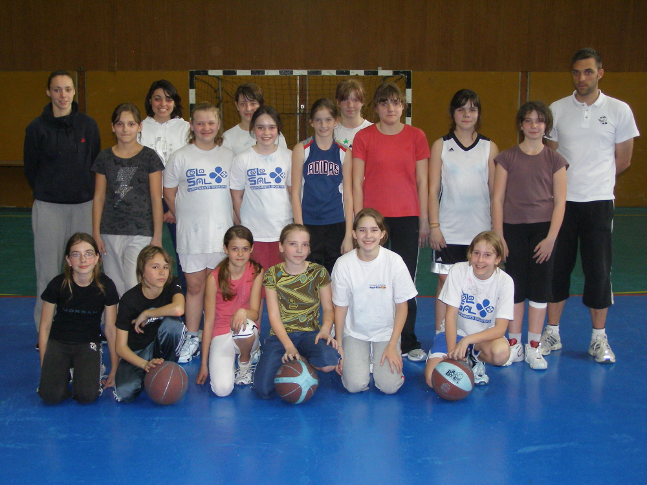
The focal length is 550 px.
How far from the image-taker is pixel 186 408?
10.7 feet

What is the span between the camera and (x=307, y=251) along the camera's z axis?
3.62 m

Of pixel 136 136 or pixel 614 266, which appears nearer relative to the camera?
pixel 136 136

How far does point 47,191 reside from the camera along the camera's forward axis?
13.7 ft

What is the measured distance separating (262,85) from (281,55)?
2.72 ft

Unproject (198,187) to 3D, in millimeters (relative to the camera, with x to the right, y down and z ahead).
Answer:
(-924, -410, 4090)

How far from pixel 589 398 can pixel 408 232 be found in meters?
1.58

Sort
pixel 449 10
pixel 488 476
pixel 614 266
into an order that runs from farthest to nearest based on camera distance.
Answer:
1. pixel 449 10
2. pixel 614 266
3. pixel 488 476

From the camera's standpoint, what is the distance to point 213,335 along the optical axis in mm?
3789

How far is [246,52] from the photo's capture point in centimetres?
1207

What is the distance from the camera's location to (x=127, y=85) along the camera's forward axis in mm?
12039

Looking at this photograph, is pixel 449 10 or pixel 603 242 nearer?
pixel 603 242

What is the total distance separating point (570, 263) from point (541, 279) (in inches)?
15.6

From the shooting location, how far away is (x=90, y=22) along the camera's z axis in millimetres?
12000

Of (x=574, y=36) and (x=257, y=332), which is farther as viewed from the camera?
(x=574, y=36)

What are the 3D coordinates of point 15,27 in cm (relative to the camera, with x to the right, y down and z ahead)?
(-669, -468, 1199)

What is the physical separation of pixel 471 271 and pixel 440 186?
0.78m

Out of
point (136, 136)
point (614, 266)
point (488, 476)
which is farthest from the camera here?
point (614, 266)

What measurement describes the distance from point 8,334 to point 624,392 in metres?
4.59

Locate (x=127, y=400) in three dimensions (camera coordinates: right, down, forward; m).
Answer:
(-1.18, 0.96, 3.33)

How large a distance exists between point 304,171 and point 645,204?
11620mm

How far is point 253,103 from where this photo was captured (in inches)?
182

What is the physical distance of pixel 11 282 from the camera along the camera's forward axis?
245 inches
